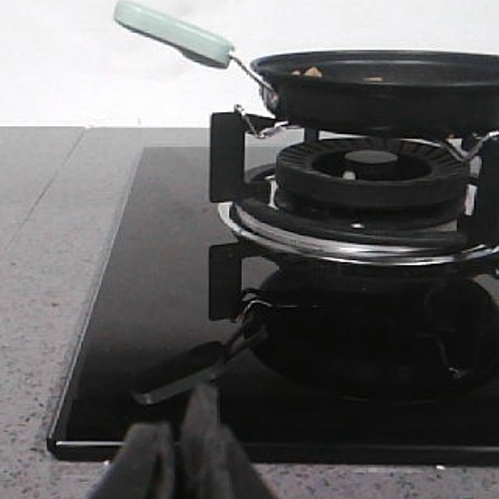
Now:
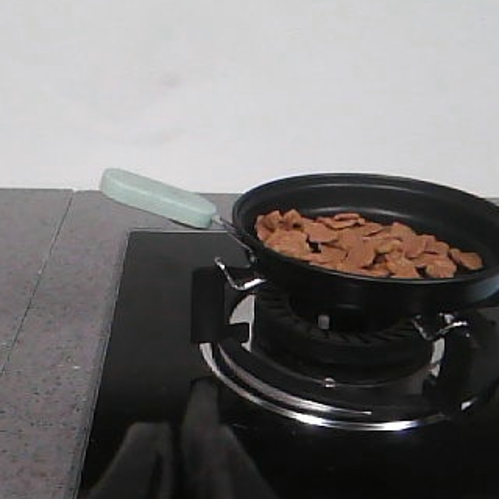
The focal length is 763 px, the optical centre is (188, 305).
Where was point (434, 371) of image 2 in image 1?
[468, 209]
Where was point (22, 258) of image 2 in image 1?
[33, 169]
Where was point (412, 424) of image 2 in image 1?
[449, 259]
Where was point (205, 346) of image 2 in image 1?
[222, 206]
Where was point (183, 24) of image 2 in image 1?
out of view
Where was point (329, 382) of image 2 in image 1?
[358, 228]
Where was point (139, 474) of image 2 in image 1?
on the gripper
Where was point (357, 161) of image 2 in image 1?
hidden
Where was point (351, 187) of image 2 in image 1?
[372, 64]
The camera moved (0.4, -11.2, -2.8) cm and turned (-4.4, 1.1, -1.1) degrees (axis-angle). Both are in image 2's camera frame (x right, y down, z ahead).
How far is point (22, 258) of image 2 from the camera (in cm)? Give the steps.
Match in image 1: (33, 169)
Lens distortion: small
Corrected for the turn = (33, 169) rotated by (4.4, -1.1, 1.1) degrees = (18, 104)
Shift in y = 104 - 258 = -154 px
Pixels from centre = 104 - 305 = -201 px
Depth = (focal length · move down - pixels from centre · move ahead) / shift = (763 · (-11.2) - (-201) · (-2.8)) / (-154) = (-8545.6 - 562.8) / (-154) = -9108.4 / (-154) = 59.1 cm
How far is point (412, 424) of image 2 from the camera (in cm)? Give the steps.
Match in image 1: (449, 259)
Lens distortion: small
Corrected for the turn = (449, 259) rotated by (4.4, -1.1, 1.1) degrees = (436, 205)
Shift in y = 205 - 424 = -219 px
Pixels from centre = 205 - 305 = -100 px
Depth = (focal length · move down - pixels from centre · move ahead) / shift = (763 · (-11.2) - (-100) · (-2.8)) / (-219) = (-8545.6 - 280) / (-219) = -8825.6 / (-219) = 40.3 cm
